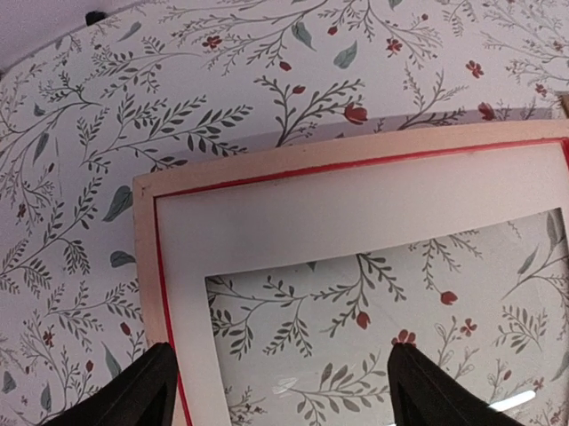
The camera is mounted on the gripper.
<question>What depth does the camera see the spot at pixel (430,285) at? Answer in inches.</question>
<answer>Approximately 6.6 in.</answer>
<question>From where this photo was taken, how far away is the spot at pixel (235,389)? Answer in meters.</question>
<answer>Depth: 0.164 m.</answer>
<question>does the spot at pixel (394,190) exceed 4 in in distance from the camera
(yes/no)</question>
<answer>yes</answer>
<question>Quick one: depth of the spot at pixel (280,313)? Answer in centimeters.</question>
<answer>About 17.1 cm from the camera.</answer>
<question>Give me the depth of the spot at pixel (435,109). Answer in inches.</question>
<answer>It's roughly 7.4 in from the lens.</answer>
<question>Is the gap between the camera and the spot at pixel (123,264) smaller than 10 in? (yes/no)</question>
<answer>yes</answer>
